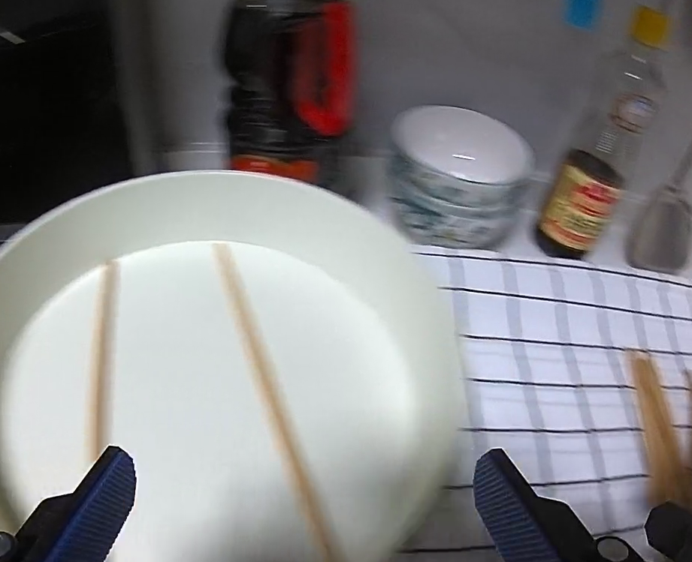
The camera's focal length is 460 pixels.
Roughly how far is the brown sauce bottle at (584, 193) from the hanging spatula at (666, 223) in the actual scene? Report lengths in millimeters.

~125 millimeters

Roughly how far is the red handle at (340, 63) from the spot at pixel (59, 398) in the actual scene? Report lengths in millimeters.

~276 millimeters

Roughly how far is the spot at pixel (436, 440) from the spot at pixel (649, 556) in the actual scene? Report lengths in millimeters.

~195 millimeters

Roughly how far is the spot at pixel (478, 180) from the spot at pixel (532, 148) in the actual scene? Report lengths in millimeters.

~166 millimeters

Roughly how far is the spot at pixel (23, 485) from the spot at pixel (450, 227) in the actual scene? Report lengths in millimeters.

~344 millimeters

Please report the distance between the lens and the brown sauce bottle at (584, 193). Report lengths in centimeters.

~36.9 centimeters

